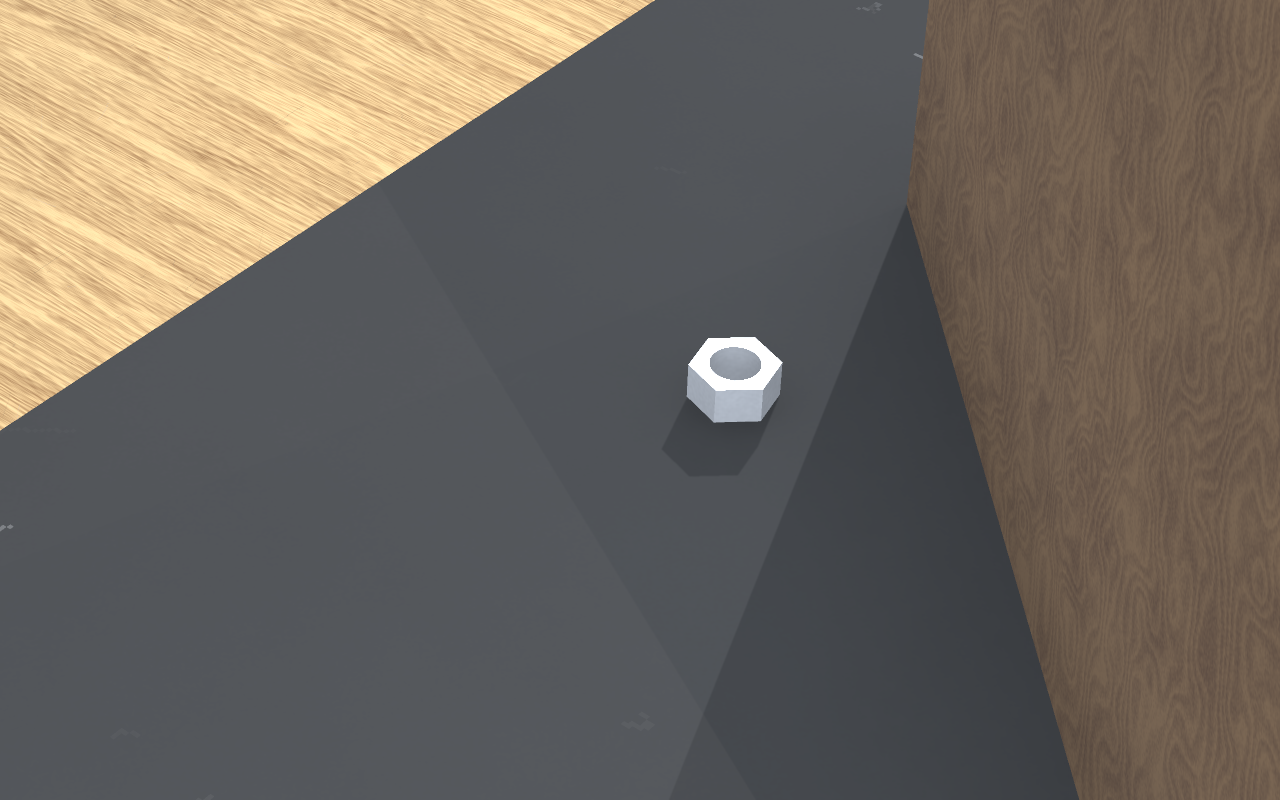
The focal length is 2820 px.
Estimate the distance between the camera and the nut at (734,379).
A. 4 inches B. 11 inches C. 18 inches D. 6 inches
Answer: C
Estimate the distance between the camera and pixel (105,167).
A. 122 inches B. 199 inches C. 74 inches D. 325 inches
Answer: C
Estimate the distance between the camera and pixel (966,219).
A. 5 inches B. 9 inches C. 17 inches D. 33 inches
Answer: C
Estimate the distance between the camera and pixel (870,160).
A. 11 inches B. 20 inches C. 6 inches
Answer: B
